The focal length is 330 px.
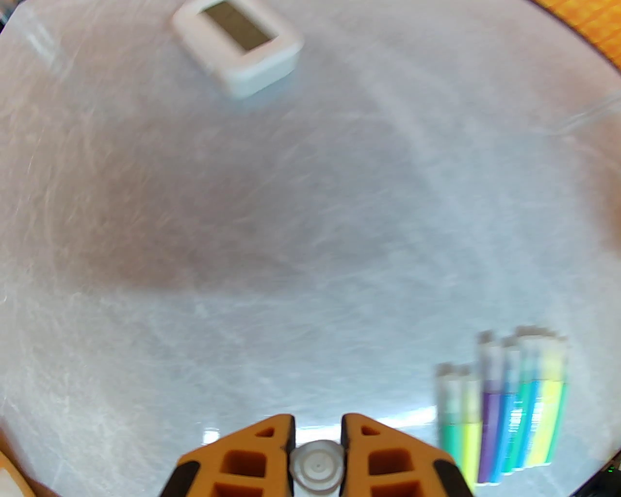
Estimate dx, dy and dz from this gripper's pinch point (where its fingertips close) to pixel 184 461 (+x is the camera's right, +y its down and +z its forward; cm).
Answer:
(-2.3, 0.0, -3.2)

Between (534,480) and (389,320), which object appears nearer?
(389,320)

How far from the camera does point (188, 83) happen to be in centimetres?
17.7

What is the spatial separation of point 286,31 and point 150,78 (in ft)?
0.32

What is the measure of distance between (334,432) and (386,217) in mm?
139

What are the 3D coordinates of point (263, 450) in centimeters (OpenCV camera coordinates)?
(-1.1, 4.5, 6.8)

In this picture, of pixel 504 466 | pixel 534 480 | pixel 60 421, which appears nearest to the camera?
pixel 60 421

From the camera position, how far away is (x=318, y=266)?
7.35 inches

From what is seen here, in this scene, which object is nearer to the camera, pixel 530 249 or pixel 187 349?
pixel 187 349

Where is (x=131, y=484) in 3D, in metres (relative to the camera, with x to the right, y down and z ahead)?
(-0.129, 0.163, 0.164)

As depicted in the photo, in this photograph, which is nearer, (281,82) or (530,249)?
(281,82)

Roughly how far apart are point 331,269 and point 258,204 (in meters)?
0.06

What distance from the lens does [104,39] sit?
166 millimetres

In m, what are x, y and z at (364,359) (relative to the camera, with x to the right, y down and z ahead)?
(0.034, 0.059, 0.189)

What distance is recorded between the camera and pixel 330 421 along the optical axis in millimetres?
186

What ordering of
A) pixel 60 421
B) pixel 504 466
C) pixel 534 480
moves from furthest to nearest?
pixel 534 480 → pixel 504 466 → pixel 60 421

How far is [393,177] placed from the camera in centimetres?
19.4

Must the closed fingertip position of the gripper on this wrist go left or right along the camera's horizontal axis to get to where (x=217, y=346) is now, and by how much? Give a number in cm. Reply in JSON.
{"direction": "left", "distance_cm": 4.7}

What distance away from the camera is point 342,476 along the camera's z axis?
6.7 cm

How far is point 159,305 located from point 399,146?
177mm

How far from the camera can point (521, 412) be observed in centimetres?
19.5

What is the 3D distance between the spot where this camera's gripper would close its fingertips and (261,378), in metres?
0.09

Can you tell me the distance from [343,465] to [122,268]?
16.4 cm

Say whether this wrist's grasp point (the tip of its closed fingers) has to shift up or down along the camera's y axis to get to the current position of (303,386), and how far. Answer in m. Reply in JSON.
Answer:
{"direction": "down", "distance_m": 0.028}

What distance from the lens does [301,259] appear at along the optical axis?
0.18 metres

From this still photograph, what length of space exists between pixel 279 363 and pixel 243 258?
64mm

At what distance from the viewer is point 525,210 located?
0.690 ft
